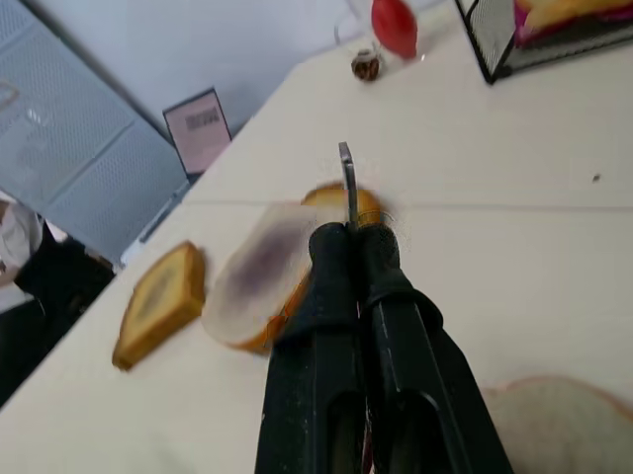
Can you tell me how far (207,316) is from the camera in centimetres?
31.3

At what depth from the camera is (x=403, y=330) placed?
2.53 inches

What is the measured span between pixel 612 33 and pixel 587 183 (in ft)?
0.52

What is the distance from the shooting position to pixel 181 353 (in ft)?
1.15

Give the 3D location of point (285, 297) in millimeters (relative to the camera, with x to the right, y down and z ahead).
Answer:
(-19, 43, 271)

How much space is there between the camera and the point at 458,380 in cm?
6.0

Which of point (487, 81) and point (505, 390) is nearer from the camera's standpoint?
point (505, 390)

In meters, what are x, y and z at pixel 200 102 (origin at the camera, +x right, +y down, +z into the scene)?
(-0.285, -0.343, 0.991)

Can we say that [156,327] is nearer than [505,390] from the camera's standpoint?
No

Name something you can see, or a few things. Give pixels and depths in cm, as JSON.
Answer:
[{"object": "spoon handle", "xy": [350, 188], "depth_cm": 9.7}, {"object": "slice", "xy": [554, 420], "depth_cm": 14.9}]

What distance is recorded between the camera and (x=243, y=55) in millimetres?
889

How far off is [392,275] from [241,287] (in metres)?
0.24

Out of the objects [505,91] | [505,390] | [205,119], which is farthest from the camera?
[205,119]

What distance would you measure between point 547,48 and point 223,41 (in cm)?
74.5

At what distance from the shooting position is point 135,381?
36.5 centimetres

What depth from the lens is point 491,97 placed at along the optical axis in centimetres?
33.5

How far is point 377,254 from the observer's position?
88 millimetres

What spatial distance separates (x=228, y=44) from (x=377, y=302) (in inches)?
37.51
